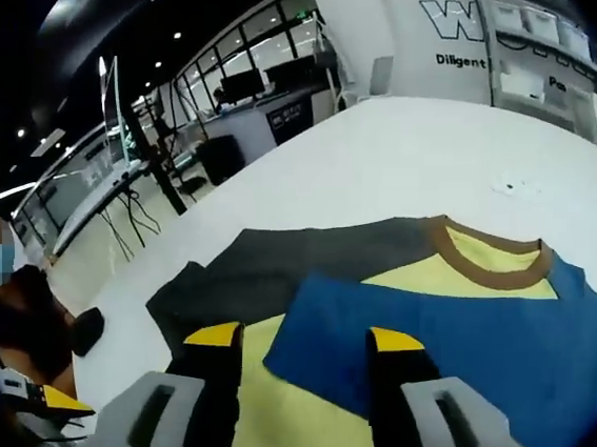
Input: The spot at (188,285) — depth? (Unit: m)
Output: About 0.222 m
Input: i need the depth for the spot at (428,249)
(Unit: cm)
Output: About 17.1 cm
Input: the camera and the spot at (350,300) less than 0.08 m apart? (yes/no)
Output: No
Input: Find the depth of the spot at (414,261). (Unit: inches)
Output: About 6.6 in
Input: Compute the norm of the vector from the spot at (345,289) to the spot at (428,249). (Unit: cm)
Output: About 8.2 cm
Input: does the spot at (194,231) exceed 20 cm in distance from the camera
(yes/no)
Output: Yes
